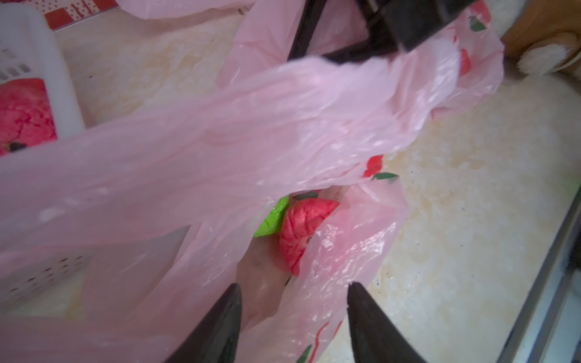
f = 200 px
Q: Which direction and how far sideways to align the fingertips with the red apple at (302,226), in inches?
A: The off-center distance of the red apple at (302,226) from the gripper centerline is 0.3 inches to the right.
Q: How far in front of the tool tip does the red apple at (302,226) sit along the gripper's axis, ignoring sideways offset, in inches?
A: Ignoring sideways offset, the red apple at (302,226) is ahead of the fingertips along the gripper's pointing direction by 2.6 inches.
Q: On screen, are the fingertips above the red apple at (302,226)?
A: No.
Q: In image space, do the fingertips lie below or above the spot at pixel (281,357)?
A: The fingertips appear above the spot at pixel (281,357) in the photo.
